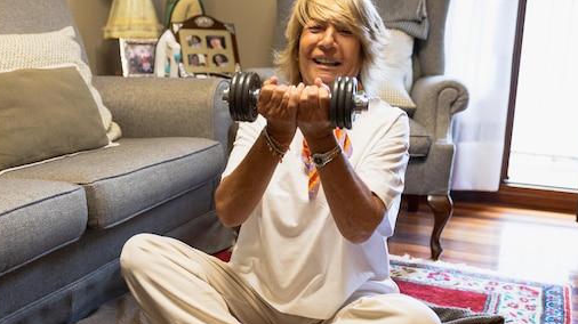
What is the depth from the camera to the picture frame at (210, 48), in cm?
335.3
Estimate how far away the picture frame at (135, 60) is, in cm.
309.4
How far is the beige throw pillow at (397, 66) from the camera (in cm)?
295.3
